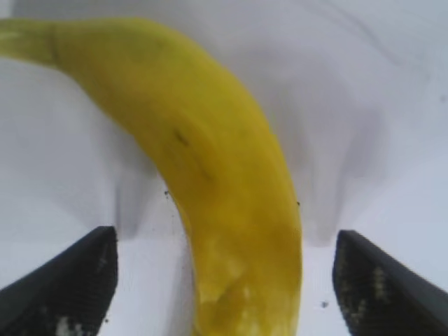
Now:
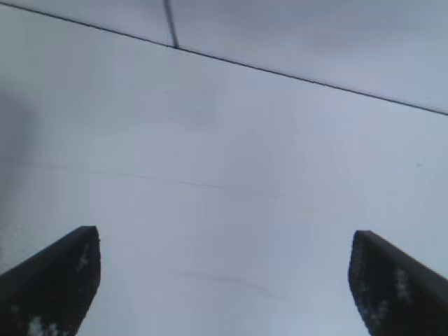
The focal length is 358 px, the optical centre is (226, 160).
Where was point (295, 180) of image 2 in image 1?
out of view
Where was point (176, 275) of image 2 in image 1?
out of view
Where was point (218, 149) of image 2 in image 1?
out of view
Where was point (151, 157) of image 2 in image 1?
out of view
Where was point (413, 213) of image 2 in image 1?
out of view
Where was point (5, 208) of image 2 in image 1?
out of view
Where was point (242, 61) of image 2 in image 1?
out of view
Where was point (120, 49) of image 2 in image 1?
out of view
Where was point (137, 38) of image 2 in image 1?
out of view
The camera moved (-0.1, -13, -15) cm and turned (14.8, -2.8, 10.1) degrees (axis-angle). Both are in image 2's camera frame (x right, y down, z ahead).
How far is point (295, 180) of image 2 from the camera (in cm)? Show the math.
In image 1: out of view, so can't triangulate
Depth ≈ 28.1 cm
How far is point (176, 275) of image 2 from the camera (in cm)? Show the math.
In image 1: out of view, so can't triangulate
Depth ≈ 27.3 cm
